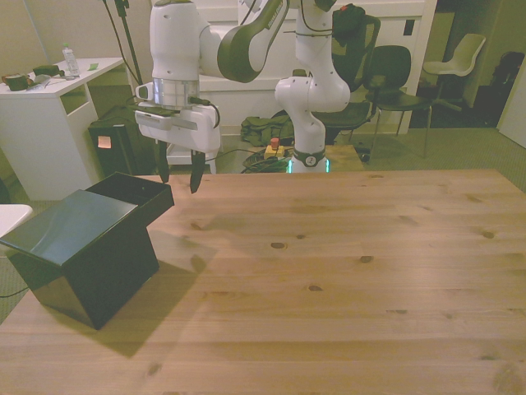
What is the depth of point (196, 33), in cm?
56.9
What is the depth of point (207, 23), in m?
0.618
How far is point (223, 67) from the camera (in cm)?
59.7
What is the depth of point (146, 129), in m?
0.671
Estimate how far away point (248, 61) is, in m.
0.579
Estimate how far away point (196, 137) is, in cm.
60.3
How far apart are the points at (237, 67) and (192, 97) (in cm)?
10.0
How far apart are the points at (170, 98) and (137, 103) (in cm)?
11.1
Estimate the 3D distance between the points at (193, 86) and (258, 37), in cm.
14.8
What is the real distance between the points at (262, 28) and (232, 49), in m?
0.083
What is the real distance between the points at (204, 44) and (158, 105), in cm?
14.6
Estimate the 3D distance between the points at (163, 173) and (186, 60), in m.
0.246
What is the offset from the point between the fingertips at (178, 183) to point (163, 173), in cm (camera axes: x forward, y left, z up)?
0.9, 3.5, 2.4
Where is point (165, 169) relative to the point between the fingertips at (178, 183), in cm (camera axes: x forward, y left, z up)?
1.0, 3.1, 3.3
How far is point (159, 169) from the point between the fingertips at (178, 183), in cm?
5.4
